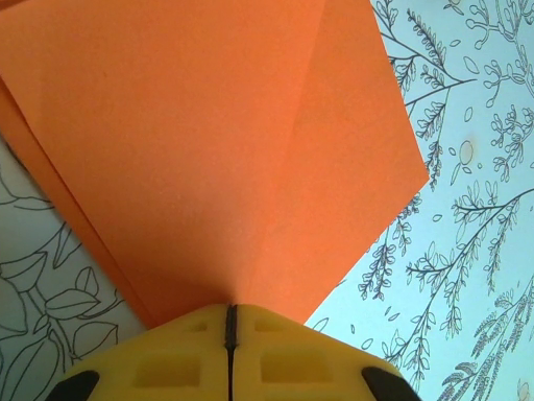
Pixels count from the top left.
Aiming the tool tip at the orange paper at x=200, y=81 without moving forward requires 0 inches to the left and 2 inches up.
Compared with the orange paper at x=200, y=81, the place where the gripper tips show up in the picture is lower.
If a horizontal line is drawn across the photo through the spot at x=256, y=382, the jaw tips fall above it.
